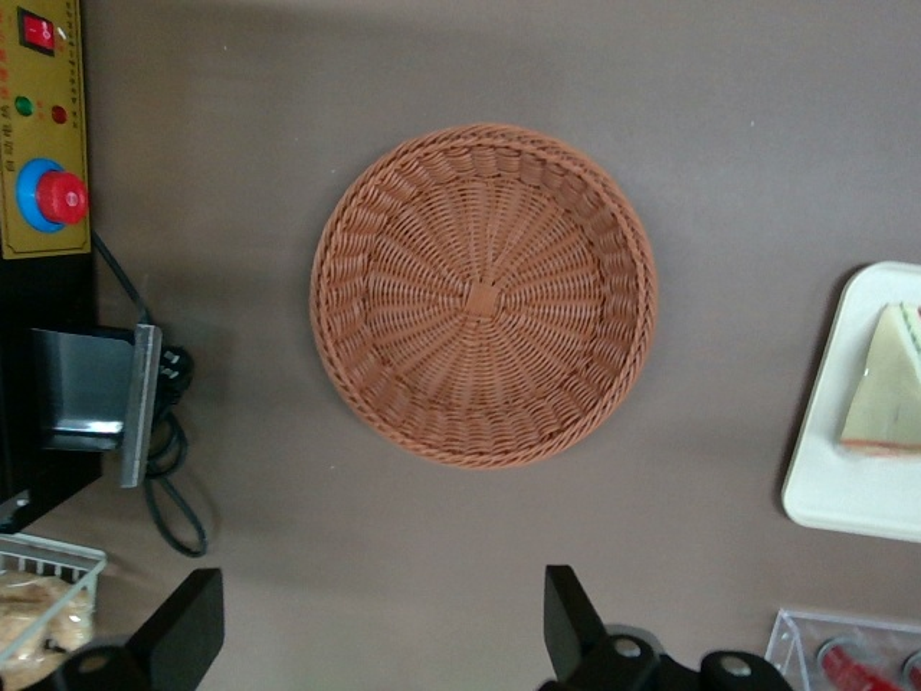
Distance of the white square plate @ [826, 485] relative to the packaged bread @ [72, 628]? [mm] 790 mm
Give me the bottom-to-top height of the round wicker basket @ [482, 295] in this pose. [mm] 57 mm
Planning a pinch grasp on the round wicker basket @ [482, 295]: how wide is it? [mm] 291 mm
